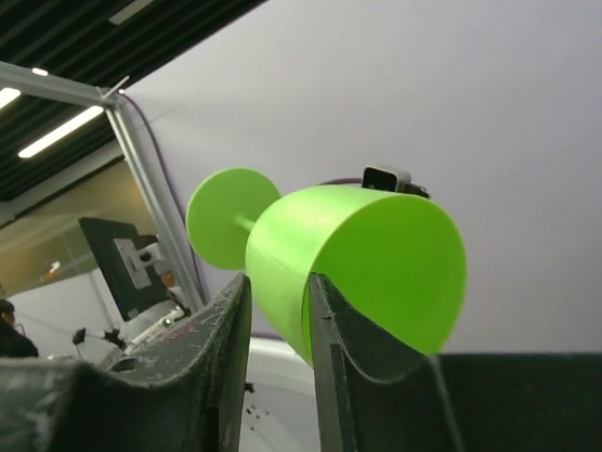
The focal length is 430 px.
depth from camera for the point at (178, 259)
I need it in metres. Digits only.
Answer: 0.891
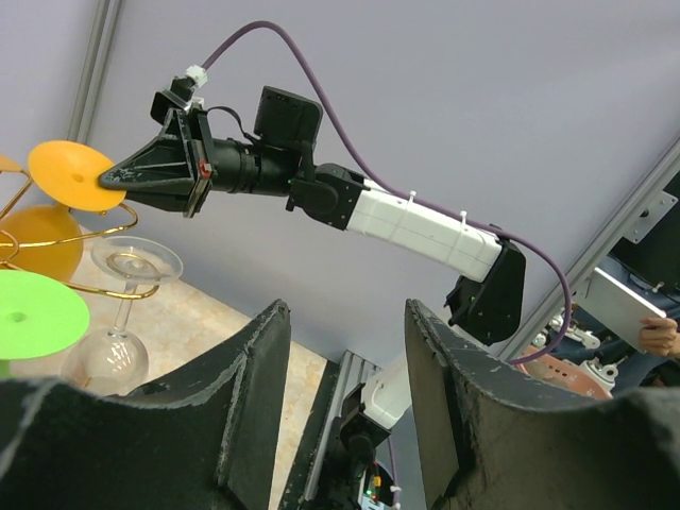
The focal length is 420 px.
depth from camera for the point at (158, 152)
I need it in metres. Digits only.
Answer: 0.410
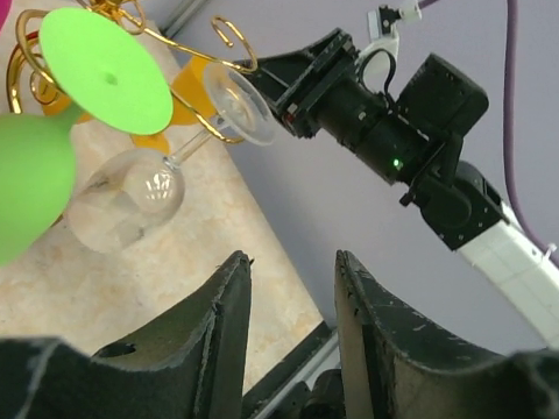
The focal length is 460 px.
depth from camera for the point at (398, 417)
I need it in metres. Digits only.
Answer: 0.058
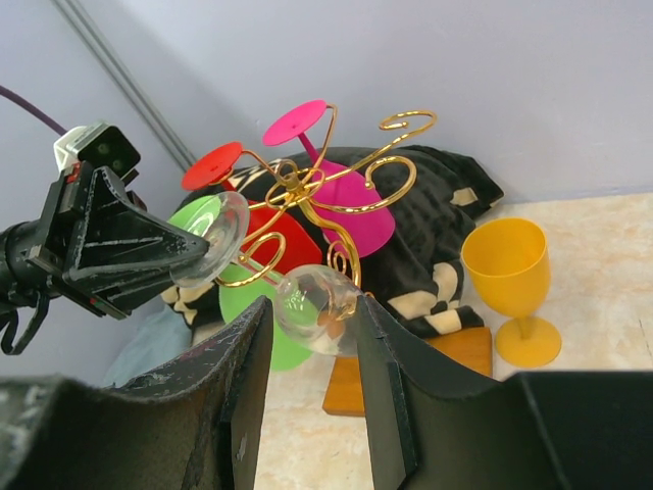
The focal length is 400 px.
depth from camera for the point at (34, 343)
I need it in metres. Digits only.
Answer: 0.733
